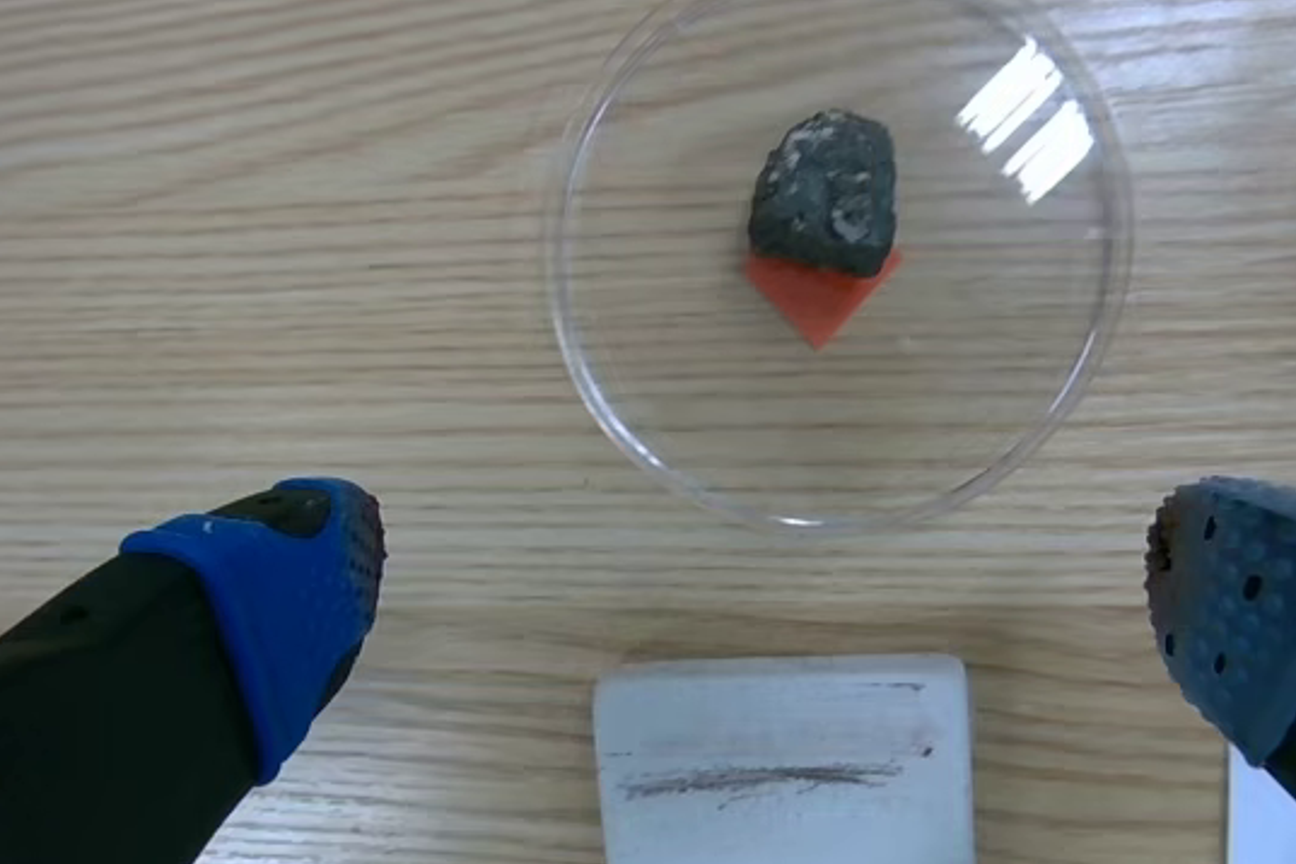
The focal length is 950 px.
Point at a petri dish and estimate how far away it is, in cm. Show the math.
Pixel: (633, 392)
Endpoints: (551, 235), (1130, 235)
Size in the image = 1130 - 551 = 579 px
Actual size ≈ 9.6 cm
Depth = focal length * actual size / size in the image = 950 * 9.6 / 579 = 15.8 cm
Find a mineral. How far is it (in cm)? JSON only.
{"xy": [824, 187], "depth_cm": 14.2}
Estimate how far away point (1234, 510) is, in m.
0.09
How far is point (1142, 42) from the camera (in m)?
0.15
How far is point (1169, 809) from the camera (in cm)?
16.0
